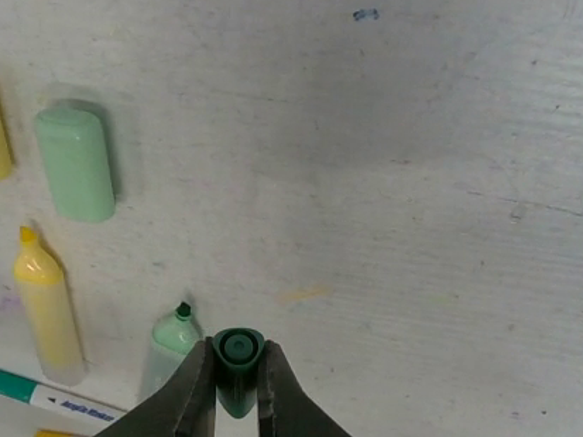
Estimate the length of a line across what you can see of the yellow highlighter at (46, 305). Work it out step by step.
Actual size ≈ 2.2 cm
Opposite edges: (26, 312), (69, 299)
Size in pixels = √((69 − 26)² + (312 − 299)²) = 45 px
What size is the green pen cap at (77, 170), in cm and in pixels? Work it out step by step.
Actual size ≈ 4.1 cm
Opposite edges: (64, 104), (87, 221)
Size in pixels = √((87 − 64)² + (221 − 104)²) = 119 px
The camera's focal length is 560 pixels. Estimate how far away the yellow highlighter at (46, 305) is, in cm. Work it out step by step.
Distance from the camera = focal length × actual size / size in pixels = 560 × 2.2 / 45 = 27.4 cm
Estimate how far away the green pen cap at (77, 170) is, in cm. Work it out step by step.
Distance from the camera = focal length × actual size / size in pixels = 560 × 4.1 / 119 = 19.3 cm
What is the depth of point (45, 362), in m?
0.289
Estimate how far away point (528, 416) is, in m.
0.232
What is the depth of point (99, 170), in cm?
19.6
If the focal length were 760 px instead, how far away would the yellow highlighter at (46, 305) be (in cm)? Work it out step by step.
Distance from the camera = focal length × actual size / size in pixels = 760 × 2.2 / 45 = 37.2 cm
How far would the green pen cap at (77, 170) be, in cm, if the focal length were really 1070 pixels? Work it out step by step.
Distance from the camera = focal length × actual size / size in pixels = 1070 × 4.1 / 119 = 36.9 cm
